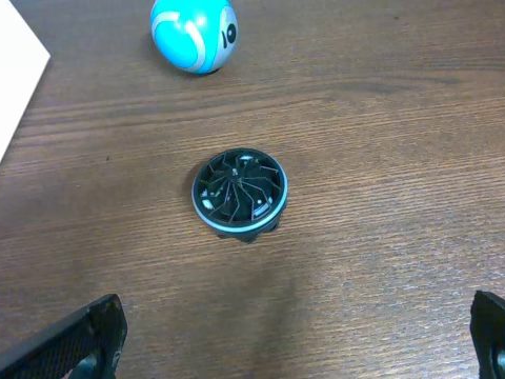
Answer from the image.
[request] Hey, how wide's the black finned disc? Measure in centimetres.
[reply] about 5 cm
[request] Could you work out the distance between the blue ball at (194, 24) and the black finned disc at (241, 180)? Measure in centimetres.
[reply] about 11 cm
[request] I need to know which of the black finned disc and the blue ball is farther from the camera.
[reply] the blue ball
